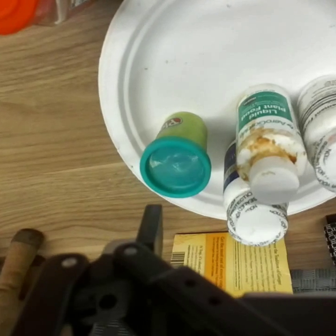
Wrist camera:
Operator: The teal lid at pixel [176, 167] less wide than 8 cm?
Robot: yes
